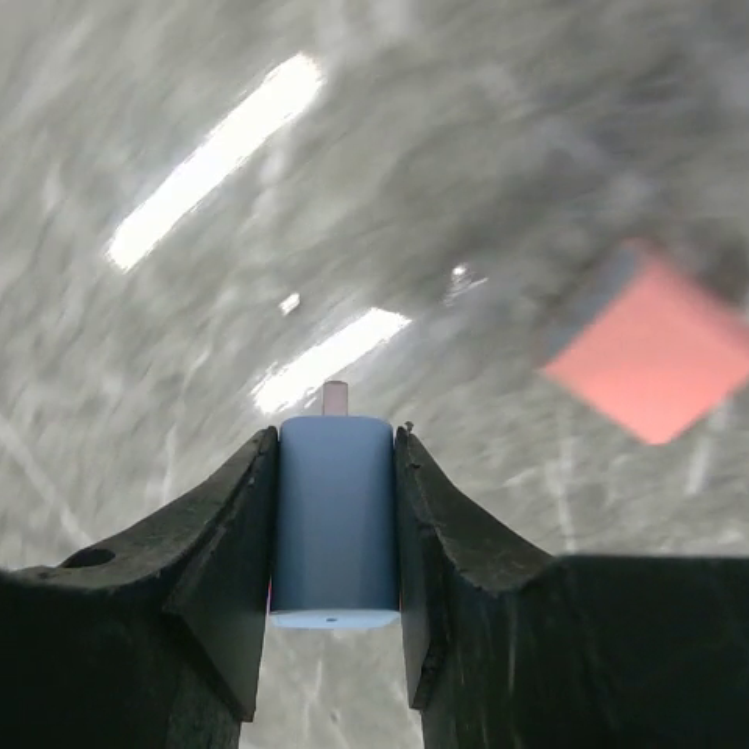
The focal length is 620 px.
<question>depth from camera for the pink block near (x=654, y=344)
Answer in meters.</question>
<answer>Around 0.158 meters.</answer>
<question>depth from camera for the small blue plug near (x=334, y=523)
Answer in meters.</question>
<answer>Around 0.128 meters.</answer>
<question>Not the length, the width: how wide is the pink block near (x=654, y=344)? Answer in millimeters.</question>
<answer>Close to 48 millimeters.</answer>
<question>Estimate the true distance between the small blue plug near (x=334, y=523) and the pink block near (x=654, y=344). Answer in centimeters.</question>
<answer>That's roughly 9.5 centimeters.</answer>
